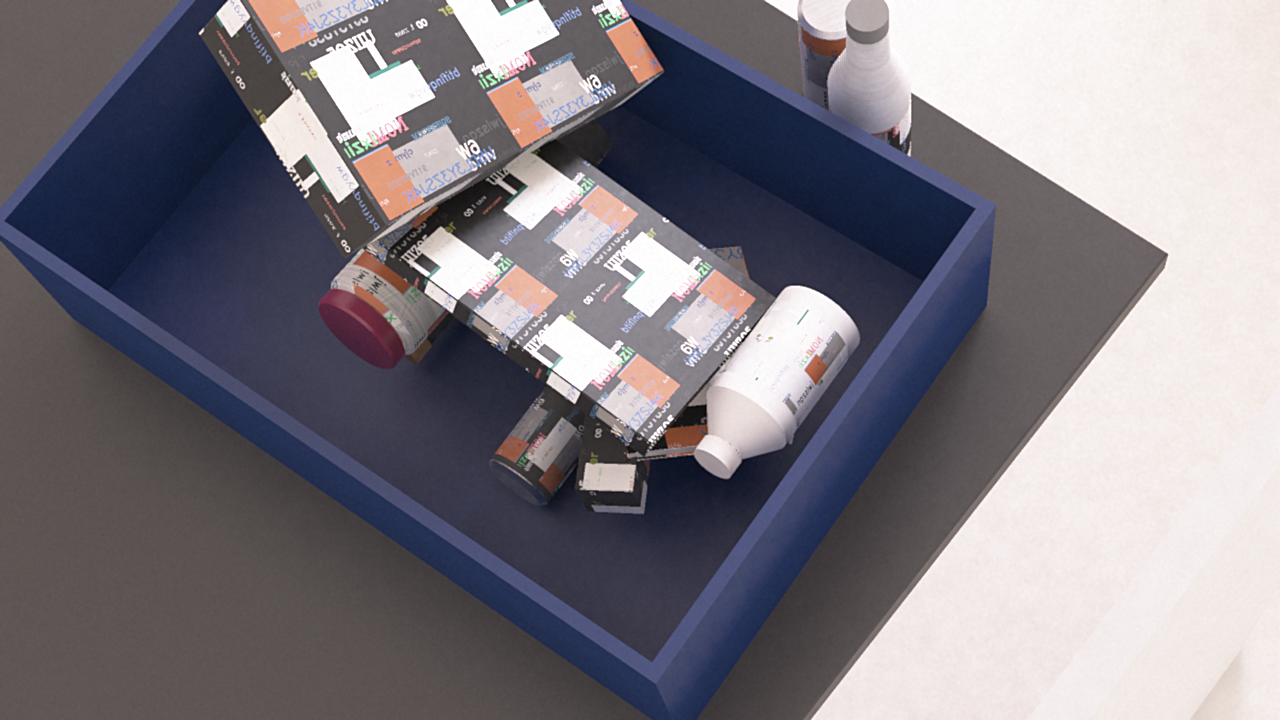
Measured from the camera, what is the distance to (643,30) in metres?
1.492

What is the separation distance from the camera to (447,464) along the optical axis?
1.546 metres

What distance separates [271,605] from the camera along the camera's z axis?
1.522 metres

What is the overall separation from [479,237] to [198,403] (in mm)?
326

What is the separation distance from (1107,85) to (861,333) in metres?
1.028

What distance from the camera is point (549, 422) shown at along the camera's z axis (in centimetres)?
149.2

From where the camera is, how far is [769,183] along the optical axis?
1.586 m

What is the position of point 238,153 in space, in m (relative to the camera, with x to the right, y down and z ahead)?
(-0.328, -0.169, 1.672)

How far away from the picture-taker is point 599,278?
139.3 cm

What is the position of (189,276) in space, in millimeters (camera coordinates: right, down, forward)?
(-360, -67, 1634)

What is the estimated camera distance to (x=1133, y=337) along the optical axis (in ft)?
7.610

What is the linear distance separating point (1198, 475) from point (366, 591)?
1098mm

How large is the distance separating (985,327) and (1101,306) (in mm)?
88

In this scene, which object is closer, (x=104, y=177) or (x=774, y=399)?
(x=774, y=399)

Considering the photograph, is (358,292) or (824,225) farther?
(824,225)

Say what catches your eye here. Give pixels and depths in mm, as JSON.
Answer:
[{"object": "bottle", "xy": [775, 378], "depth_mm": 1375}]

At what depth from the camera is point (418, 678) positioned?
4.880ft

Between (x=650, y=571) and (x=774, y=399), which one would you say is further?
(x=650, y=571)
